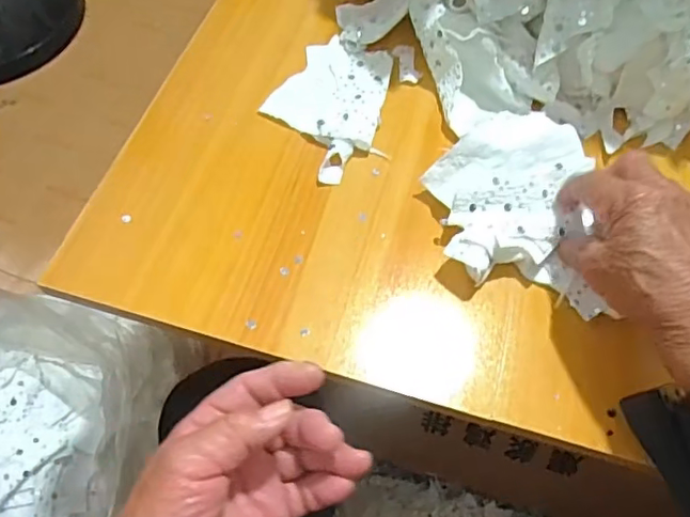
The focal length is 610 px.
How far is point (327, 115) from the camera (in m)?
0.472
